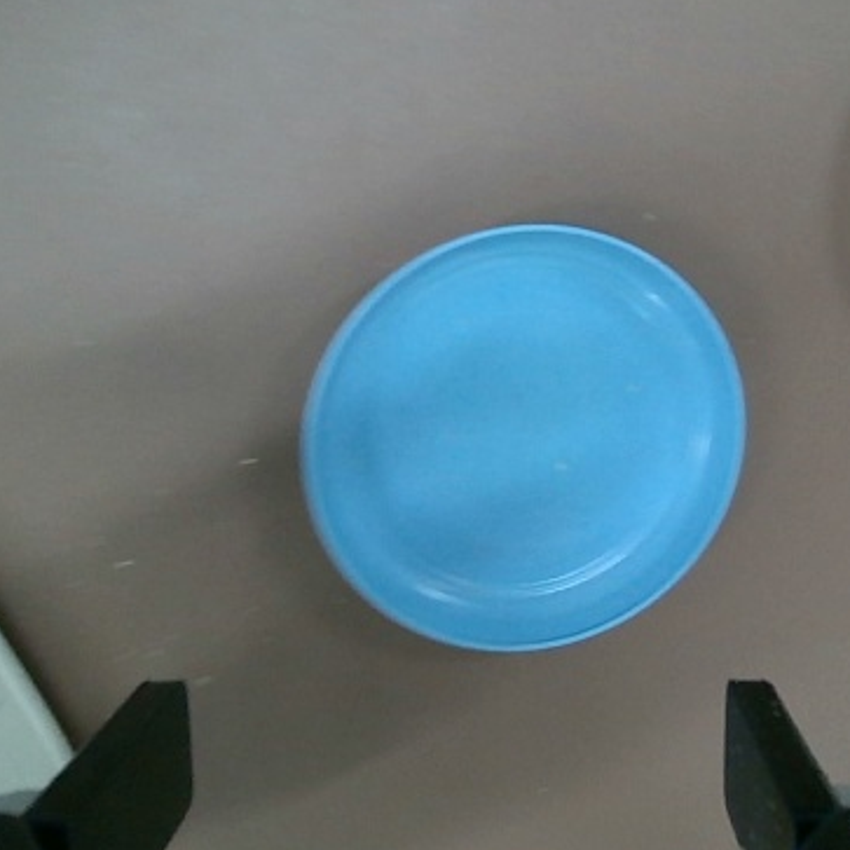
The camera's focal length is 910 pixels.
- the blue plate measured width: 7.9 inches
- the blue plate depth from viewpoint: 16.7 inches
